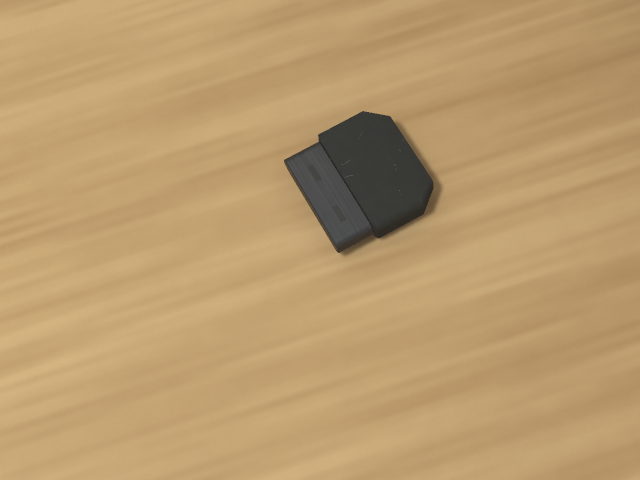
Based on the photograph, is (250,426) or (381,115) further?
(381,115)

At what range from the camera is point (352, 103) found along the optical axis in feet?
0.992

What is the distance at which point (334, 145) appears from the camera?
0.943 feet

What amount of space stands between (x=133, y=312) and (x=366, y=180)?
0.246ft

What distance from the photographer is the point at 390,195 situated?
11.04 inches

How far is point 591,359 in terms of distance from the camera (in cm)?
26.8

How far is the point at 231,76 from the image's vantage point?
30.9 cm

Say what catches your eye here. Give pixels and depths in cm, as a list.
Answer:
- plug (361,179): 28.3 cm

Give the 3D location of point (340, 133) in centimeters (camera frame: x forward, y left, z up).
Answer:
(28.9, -0.6, 3.0)

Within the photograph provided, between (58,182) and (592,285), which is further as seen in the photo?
(58,182)

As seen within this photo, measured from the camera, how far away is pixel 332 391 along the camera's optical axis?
0.271m

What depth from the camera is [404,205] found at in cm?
27.9

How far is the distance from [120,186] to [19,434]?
0.249ft

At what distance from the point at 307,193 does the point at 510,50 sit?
0.254 feet

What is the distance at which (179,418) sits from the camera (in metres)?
0.272

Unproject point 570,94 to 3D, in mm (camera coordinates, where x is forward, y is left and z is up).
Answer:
(298, -74, 43)

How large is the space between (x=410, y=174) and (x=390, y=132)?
1.5cm
